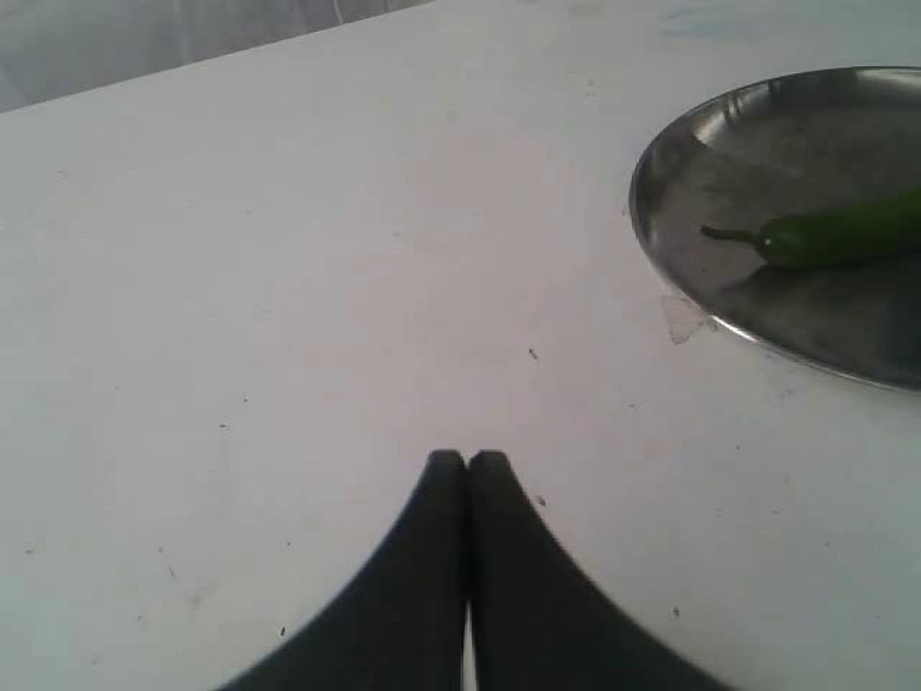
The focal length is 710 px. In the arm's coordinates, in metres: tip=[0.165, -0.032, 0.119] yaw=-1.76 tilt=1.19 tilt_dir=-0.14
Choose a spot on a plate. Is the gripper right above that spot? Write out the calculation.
Plate: at (677, 160)
Spot straight below the gripper: below the picture
Gap right in the picture ≈ 0.106 m
Gap up in the picture ≈ 0.277 m
Picture right, in the arm's axes = (cos(yaw), sin(yaw)) = (cos(-1.76), sin(-1.76)) = (-0.188, -0.982)
Picture up, in the arm's axes = (-sin(yaw), cos(yaw)) = (0.982, -0.188)
Move = gap right × picture right + gap up × picture up = 0.106 × (-0.188, -0.982) + 0.277 × (0.982, -0.188) = (0.252, -0.156) m
Goal = tip + move = (0.165, -0.032) + (0.252, -0.156) = (0.417, -0.188) m
Length of the move = √(0.252² + (-0.156)²) = 0.296 m
Lined up (within 0.02 m)? 0.296 ≥ 0.02, so no
